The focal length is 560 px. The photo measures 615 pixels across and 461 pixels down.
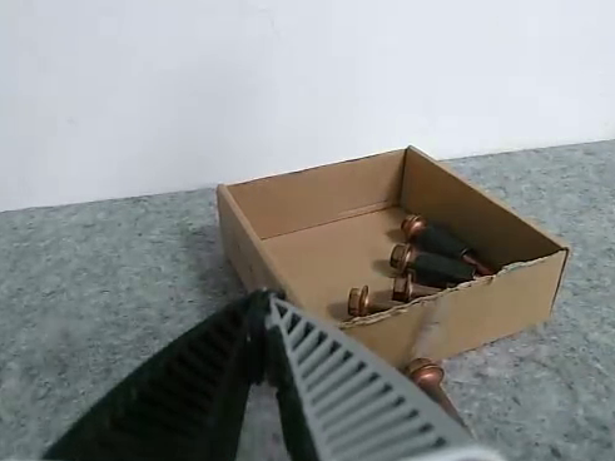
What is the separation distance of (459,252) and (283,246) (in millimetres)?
118

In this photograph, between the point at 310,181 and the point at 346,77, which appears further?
the point at 346,77

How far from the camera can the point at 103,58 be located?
412mm

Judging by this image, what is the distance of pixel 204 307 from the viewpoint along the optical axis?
1.123 feet

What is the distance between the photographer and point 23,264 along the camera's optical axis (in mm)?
385

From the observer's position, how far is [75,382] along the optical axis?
11.52 inches

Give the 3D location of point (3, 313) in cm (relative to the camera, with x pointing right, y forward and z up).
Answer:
(-18.4, 34.1, -5.0)

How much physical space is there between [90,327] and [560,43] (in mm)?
439

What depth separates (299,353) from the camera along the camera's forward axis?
109mm

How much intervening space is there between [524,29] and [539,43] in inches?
0.83

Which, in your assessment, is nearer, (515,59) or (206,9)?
(206,9)

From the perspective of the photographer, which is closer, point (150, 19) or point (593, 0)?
point (150, 19)

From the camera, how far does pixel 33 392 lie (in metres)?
0.287

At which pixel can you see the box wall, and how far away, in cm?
[486, 300], 28.9 cm

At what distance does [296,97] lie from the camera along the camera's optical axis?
46.0cm

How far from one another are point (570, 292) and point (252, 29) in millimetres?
288

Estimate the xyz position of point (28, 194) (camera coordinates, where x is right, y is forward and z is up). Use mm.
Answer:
(-225, 452, 29)

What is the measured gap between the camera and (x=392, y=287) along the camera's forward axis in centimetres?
35.2
